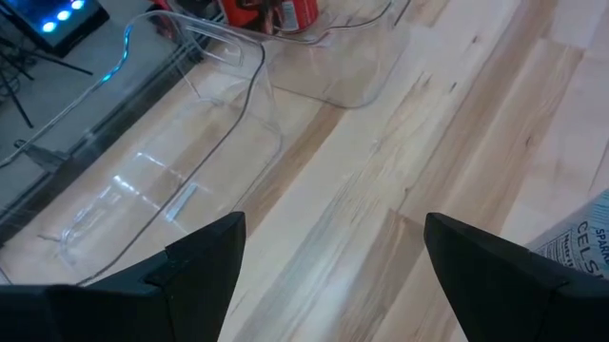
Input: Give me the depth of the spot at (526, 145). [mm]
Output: Roughly 277 millimeters.
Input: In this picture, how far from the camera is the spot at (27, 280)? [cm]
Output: Roughly 30.2 centimeters.
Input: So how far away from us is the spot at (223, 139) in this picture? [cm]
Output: Roughly 34.6 centimeters.
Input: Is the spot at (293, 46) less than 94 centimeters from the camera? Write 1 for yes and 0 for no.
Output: 1
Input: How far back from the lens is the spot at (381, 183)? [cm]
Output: Roughly 28.6 centimeters.
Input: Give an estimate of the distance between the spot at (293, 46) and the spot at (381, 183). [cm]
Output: Roughly 23.0 centimeters.
